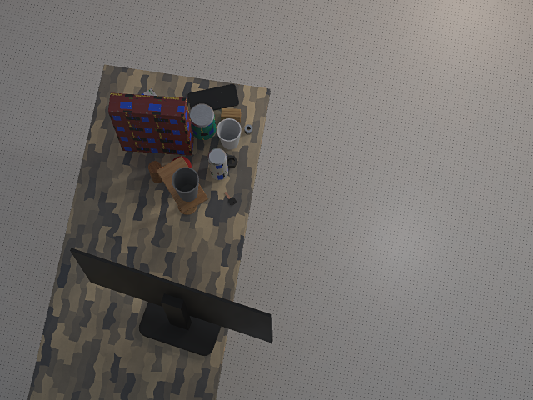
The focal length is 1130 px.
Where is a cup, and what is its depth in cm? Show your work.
Position in the image: (229, 132)
Edge pixels: (224, 120), (237, 146)
Span in pixels = √((237 − 224)² + (146 − 120)²) = 29 px
Real span ≈ 8.5 cm
Distance from the camera = focal length × real span / span in pixels = 1130 × 8.5 / 29 = 331.2 cm
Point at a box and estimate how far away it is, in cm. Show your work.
Position in the image: (151, 123)
Edge pixels: (111, 121), (190, 126)
Span in pixels = √((190 − 111)² + (126 − 121)²) = 79 px
Real span ≈ 22.0 cm
Distance from the camera = focal length × real span / span in pixels = 1130 × 22.0 / 79 = 314.7 cm
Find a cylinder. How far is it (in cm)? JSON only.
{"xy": [154, 172], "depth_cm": 325.0}
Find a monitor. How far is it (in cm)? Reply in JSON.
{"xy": [181, 304], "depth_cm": 293.1}
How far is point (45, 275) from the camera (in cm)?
388.6
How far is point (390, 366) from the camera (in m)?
3.774
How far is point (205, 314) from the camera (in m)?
3.030
